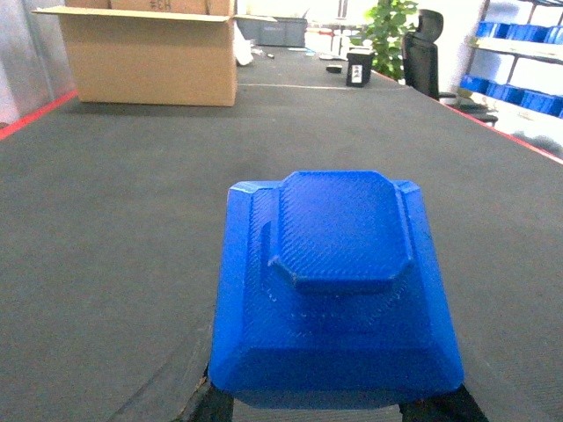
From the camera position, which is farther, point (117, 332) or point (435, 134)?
point (435, 134)

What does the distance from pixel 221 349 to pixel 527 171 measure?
36.30 inches

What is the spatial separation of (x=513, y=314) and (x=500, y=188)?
38.7 centimetres

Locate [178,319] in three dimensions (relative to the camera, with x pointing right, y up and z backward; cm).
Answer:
(-11.6, -10.4, -37.0)

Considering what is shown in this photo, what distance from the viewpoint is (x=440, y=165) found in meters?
0.795

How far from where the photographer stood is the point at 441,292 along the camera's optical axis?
0.067 m

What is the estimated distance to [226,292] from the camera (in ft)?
0.214

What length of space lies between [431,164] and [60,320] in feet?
2.430

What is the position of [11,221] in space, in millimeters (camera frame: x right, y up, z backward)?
(-399, -2, -509)

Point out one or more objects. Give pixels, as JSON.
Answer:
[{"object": "cardboard box", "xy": [150, 53]}]

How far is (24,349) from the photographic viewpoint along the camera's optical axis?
33.0 cm

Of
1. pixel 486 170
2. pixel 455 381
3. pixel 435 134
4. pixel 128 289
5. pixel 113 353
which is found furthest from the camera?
pixel 435 134

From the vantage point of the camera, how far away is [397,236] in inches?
2.57

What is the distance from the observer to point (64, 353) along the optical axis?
0.328 meters

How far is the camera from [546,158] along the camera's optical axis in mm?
859

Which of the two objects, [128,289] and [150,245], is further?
[150,245]

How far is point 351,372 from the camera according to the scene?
0.214 ft
